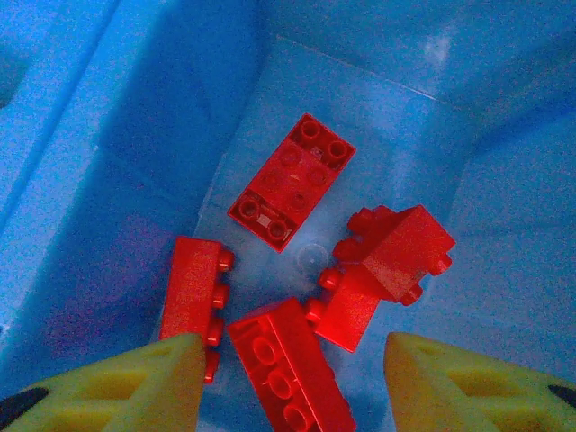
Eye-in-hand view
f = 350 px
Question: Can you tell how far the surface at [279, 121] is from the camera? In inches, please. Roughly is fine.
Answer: 8 inches

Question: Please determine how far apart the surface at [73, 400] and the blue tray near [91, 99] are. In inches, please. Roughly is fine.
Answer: 2 inches

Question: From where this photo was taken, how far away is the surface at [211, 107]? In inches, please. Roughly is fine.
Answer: 5 inches

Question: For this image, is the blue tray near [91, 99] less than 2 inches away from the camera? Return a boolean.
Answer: false

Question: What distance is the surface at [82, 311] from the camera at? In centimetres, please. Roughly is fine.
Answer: 9 centimetres

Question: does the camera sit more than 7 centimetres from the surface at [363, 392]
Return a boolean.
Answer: true

